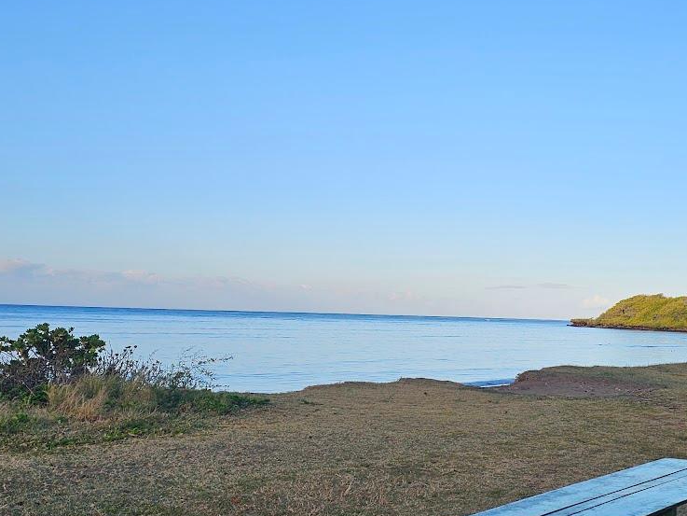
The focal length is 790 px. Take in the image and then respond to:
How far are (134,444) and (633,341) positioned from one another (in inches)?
1619

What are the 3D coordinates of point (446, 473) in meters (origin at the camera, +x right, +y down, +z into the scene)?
(0.88, 1.79, 6.46)

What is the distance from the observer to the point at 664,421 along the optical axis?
950cm

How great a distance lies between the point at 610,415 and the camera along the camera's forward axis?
1002 centimetres

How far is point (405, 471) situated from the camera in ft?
21.5

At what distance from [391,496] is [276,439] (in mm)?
2598

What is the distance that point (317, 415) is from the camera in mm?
10016

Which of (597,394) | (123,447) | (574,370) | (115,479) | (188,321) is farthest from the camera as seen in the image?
(188,321)

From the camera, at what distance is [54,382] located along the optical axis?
34.6ft

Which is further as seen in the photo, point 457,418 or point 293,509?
point 457,418

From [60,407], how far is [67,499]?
383 cm

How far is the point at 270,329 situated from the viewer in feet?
158

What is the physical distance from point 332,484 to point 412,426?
3033 millimetres

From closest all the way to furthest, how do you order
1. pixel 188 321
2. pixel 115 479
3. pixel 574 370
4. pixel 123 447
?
pixel 115 479, pixel 123 447, pixel 574 370, pixel 188 321

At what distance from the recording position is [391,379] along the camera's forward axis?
53.8ft

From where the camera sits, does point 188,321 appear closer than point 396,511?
No

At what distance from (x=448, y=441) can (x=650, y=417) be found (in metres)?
3.51

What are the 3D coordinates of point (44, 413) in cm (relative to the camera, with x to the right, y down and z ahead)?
(-315, 170, 927)

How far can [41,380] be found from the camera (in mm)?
10584

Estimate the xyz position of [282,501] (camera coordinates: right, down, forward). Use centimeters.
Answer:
(-39, 171, 569)

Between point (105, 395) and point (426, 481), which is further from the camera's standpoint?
point (105, 395)

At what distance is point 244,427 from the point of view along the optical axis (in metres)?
9.00

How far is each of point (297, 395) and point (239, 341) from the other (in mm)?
20633
